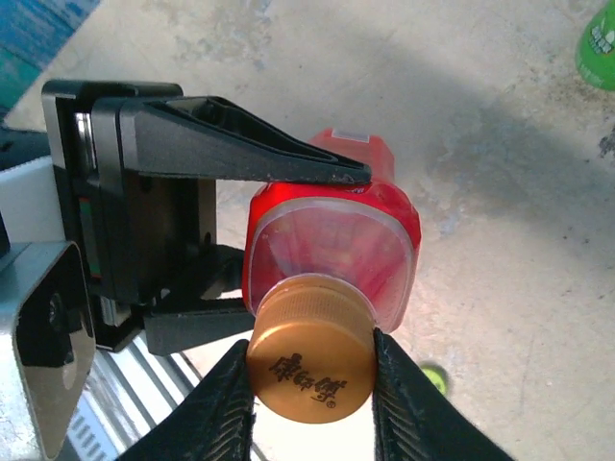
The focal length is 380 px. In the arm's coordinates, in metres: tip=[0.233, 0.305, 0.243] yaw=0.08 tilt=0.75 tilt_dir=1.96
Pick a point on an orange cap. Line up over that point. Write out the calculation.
Orange cap: pixel (312, 360)
Where the gripper would land: (313, 356)
Error right in the picture ≈ 0.003 m
Error up in the picture ≈ 0.000 m
Picture right, in the arm's axes = (cos(yaw), sin(yaw)) = (cos(0.08), sin(0.08)) = (0.997, 0.080)
Picture up, in the arm's axes = (-sin(yaw), cos(yaw)) = (-0.080, 0.997)
Move = error right × picture right + error up × picture up = 0.003 × (0.997, 0.080) + 0.000 × (-0.080, 0.997) = (0.003, 0.000) m
Goal = tip + move = (0.233, 0.305) + (0.003, 0.000) = (0.236, 0.305) m
Length of the move = √(0.003² + 0.000²) = 0.003 m
Lined up to begin with (within 0.02 m)? 0.003 < 0.02, so yes
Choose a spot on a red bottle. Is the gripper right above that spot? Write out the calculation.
Red bottle: pixel (332, 240)
Where the gripper would land: (313, 356)
Error right in the picture ≈ 0.002 m
Error up in the picture ≈ 0.032 m
Picture right, in the arm's axes = (cos(yaw), sin(yaw)) = (cos(0.08), sin(0.08)) = (0.997, 0.080)
Picture up, in the arm's axes = (-sin(yaw), cos(yaw)) = (-0.080, 0.997)
Move = error right × picture right + error up × picture up = 0.002 × (0.997, 0.080) + 0.032 × (-0.080, 0.997) = (-0.001, 0.032) m
Goal = tip + move = (0.233, 0.305) + (-0.001, 0.032) = (0.232, 0.337) m
Length of the move = √((-0.001)² + 0.032²) = 0.032 m
Lined up (within 0.02 m)? 0.032 ≥ 0.02, so no
